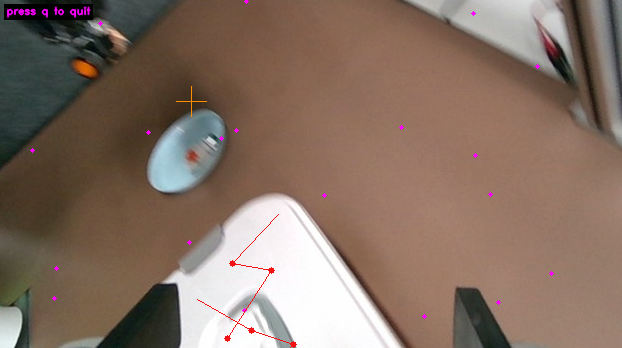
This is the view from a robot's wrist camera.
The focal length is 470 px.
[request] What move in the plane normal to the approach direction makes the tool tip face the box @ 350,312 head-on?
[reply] 11 mm to the right; 129 mm down.
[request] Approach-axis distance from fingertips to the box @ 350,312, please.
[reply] 229 mm.
